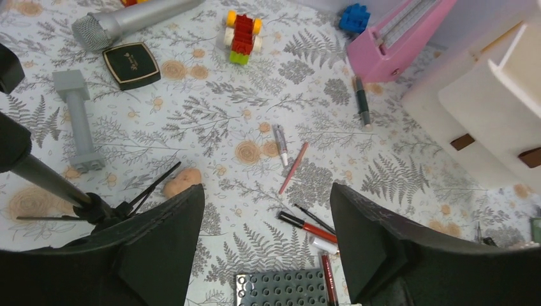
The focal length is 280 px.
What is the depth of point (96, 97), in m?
0.392
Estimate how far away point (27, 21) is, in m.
0.401
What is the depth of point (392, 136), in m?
0.540
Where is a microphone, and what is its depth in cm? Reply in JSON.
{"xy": [122, 19], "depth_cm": 41.0}
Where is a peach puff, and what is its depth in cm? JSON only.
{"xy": [181, 180], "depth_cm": 35.4}
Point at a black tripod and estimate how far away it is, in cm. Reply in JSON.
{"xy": [96, 204], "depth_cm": 20.7}
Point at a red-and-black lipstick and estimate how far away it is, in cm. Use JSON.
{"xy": [311, 225], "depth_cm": 40.8}
